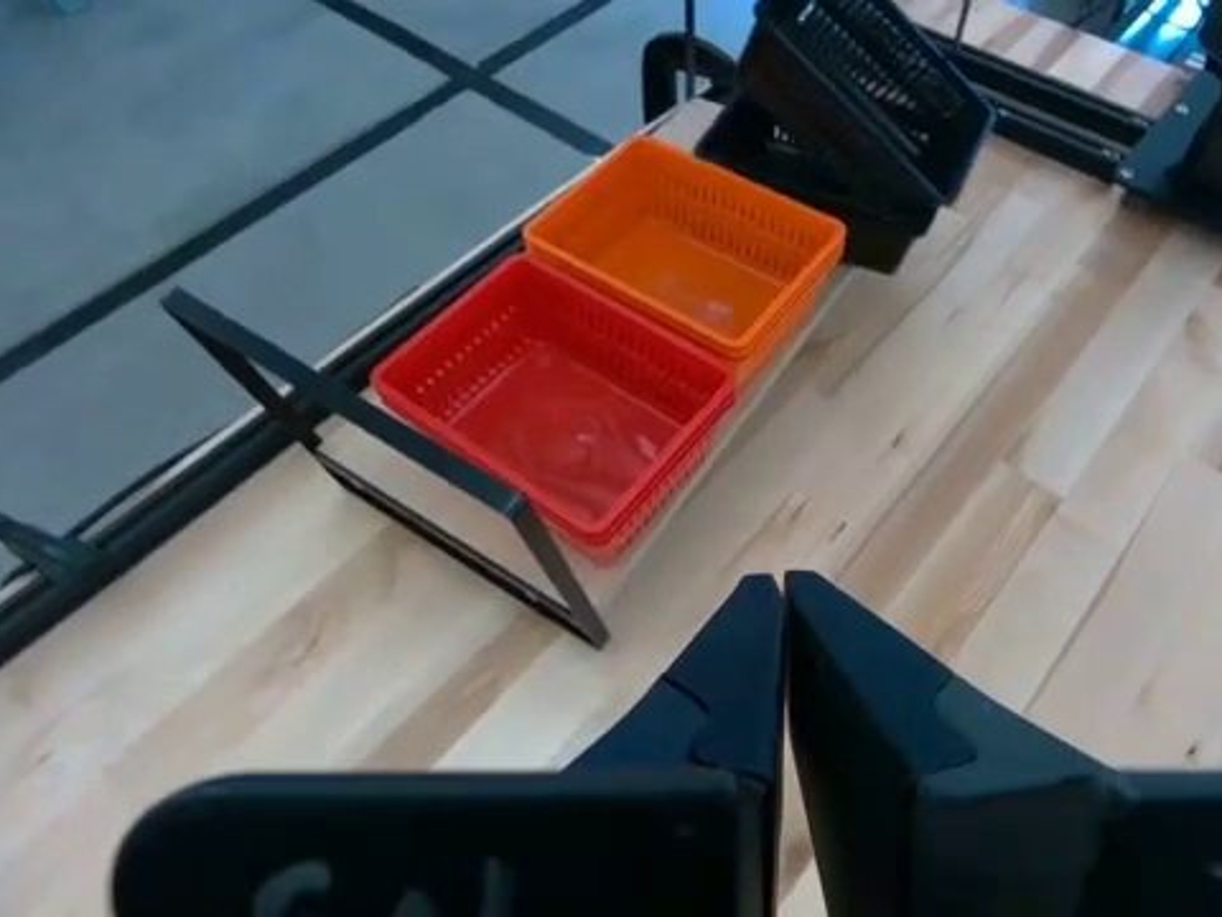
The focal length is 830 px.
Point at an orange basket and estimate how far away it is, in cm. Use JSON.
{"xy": [668, 230], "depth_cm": 55.9}
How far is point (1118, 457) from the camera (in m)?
0.52
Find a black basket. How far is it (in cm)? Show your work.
Location: (747, 143)
Edges: (709, 130), (910, 245)
Apparent span = sqrt((910 - 709)^2 + (245 - 130)^2) = 232 px
Actual span ≈ 15.5 cm
Depth = focal length * actual span / apparent span = 830 * 15.5 / 232 = 55.5 cm
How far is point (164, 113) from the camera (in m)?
2.15
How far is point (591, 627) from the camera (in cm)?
43.6
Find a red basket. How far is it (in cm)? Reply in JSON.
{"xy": [543, 380], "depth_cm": 49.2}
